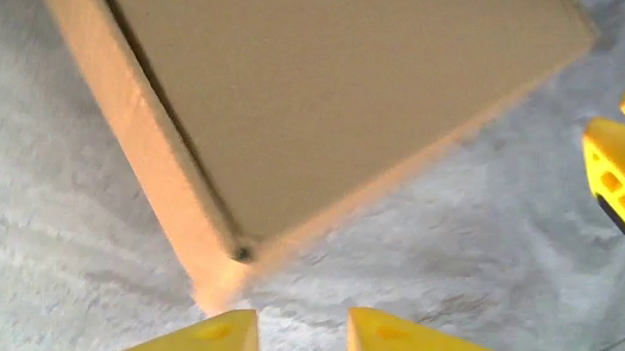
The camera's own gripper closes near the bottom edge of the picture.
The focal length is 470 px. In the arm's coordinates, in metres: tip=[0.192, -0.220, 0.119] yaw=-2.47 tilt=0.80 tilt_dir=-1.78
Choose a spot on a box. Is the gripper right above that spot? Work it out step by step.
Box: at (283, 38)
Going straight down, the gripper lands at: (127, 257)
Error right in the image ≈ 0.023 m
Error up in the image ≈ 0.072 m
Image right, in the arm's axes = (cos(yaw), sin(yaw)) = (cos(-2.47), sin(-2.47)) = (-0.783, -0.622)
Image up, in the arm's axes = (-sin(yaw), cos(yaw)) = (0.622, -0.783)
Move = error right × image right + error up × image up = 0.023 × (-0.783, -0.622) + 0.072 × (0.622, -0.783) = (0.027, -0.071) m
New position = tip + move = (0.192, -0.220) + (0.027, -0.071) = (0.219, -0.291) m
Distance to move = √(0.027² + (-0.071)²) = 0.076 m
Lined up (within 0.02 m)? 0.076 ≥ 0.02, so no
